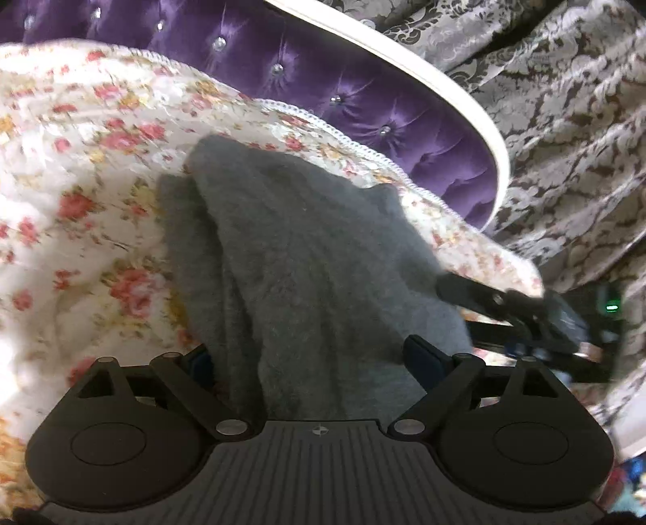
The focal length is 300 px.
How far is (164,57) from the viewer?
0.857 feet

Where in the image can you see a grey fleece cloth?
(306, 250)

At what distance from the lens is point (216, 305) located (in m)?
0.128

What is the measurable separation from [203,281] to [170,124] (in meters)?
0.158

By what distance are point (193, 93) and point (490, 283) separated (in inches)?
19.24

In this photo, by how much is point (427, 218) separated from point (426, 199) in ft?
0.219

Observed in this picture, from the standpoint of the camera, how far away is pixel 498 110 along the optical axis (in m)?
0.446

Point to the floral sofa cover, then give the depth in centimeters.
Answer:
(93,170), 13.6 centimeters

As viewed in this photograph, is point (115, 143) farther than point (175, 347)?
Yes

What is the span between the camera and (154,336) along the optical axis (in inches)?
4.45

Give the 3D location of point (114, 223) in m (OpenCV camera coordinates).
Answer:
(-0.107, -0.024, 0.129)

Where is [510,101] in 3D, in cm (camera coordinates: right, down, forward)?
(36.9, -32.2, 42.1)

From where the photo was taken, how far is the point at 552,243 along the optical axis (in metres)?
0.639

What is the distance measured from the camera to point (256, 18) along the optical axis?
11.00 inches

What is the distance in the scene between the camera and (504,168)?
0.528 m

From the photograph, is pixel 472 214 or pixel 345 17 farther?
pixel 472 214

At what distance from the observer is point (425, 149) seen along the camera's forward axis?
0.446 meters

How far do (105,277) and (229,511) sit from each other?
0.118 m

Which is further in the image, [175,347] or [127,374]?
[175,347]
